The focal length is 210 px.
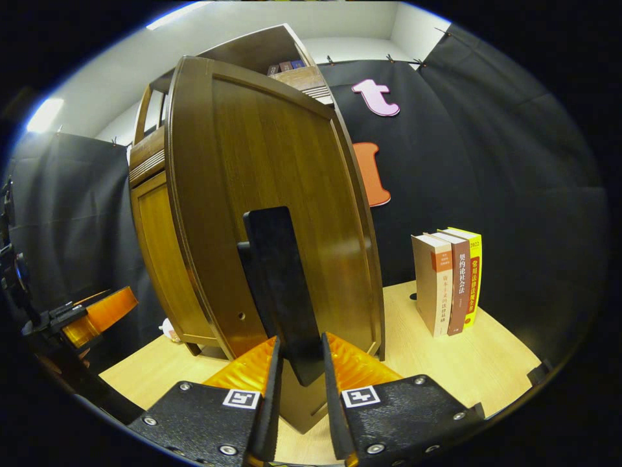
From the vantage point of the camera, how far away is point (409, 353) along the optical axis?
0.408 m

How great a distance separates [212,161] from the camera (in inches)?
6.07

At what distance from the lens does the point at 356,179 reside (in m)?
0.367

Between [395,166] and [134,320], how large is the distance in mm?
1646

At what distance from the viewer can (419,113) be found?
85.5 cm

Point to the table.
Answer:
[465, 364]

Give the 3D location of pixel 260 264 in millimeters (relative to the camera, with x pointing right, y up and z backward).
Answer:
(-30, -22, -123)

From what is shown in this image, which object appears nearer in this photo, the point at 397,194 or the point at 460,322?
the point at 460,322

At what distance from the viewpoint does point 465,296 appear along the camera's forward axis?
1.252 ft

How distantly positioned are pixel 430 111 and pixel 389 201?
68.2 centimetres

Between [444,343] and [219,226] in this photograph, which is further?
[444,343]

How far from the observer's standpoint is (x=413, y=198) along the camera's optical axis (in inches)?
35.24

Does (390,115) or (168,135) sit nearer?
(168,135)

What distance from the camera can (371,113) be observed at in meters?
0.914

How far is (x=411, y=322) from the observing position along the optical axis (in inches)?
21.65

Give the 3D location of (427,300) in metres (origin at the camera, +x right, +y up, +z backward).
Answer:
(0.329, -0.209, -0.492)

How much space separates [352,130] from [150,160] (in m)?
0.910

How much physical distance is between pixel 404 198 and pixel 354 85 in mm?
820
